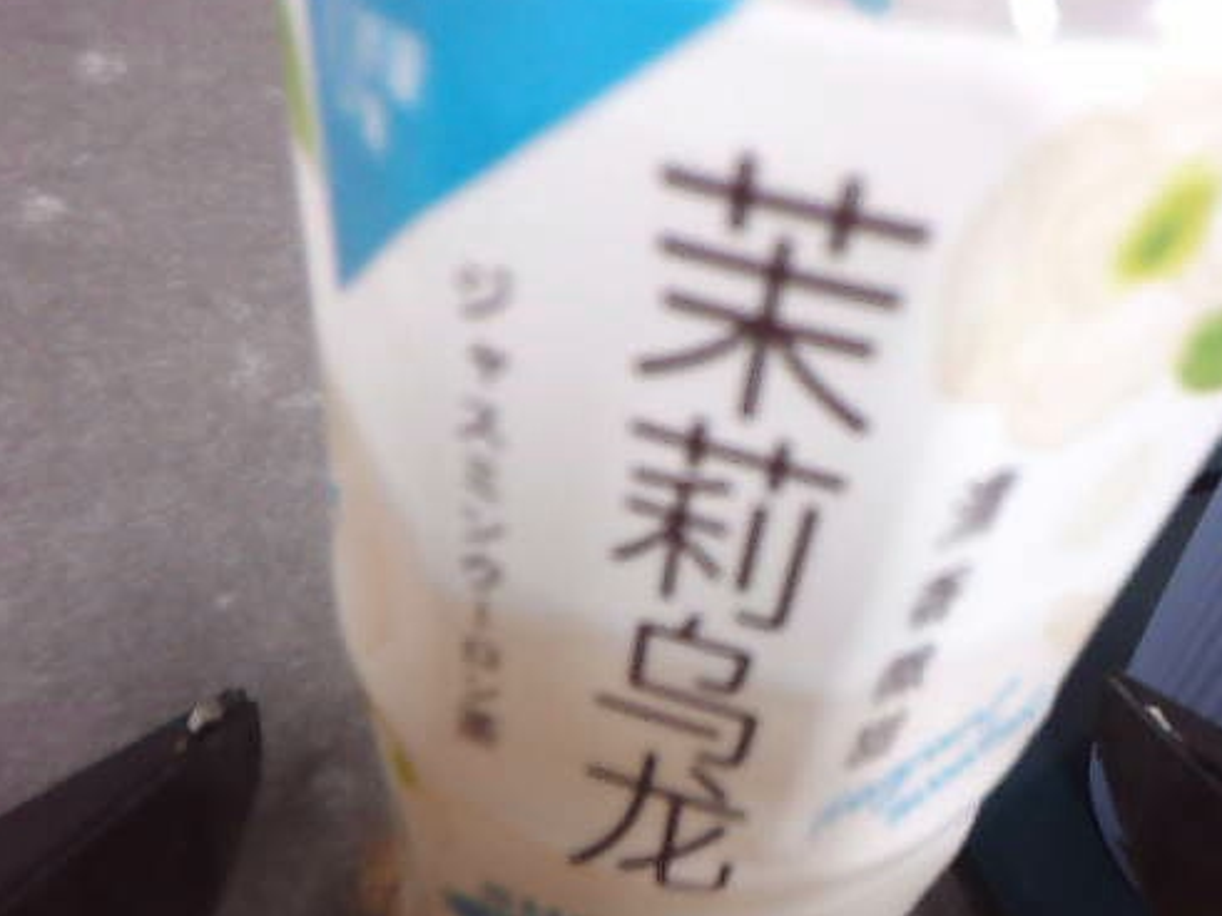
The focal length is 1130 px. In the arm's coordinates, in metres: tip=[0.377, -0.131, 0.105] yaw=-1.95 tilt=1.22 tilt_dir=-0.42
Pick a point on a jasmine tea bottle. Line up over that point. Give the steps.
Jasmine tea bottle: pixel (737, 466)
Going straight down, the gripper lands: below the image
Offset right in the image ≈ -0.004 m
Offset up in the image ≈ -0.028 m (measured parallel to the ground, though from here the point appears above the landing spot)
Image right, in the arm's axes = (cos(yaw), sin(yaw)) = (cos(-1.95), sin(-1.95)) = (-0.370, -0.929)
Image up, in the arm's axes = (-sin(yaw), cos(yaw)) = (0.929, -0.370)
Move = offset right × image right + offset up × image up = -0.004 × (-0.370, -0.929) + (-0.028) × (0.929, -0.370) = (-0.025, 0.014) m
Goal = tip + move = (0.377, -0.131) + (-0.025, 0.014) = (0.352, -0.117) m
Distance to move = √((-0.025)² + 0.014²) = 0.029 m
Lined up before the move (within 0.02 m)? 0.029 ≥ 0.02, so no
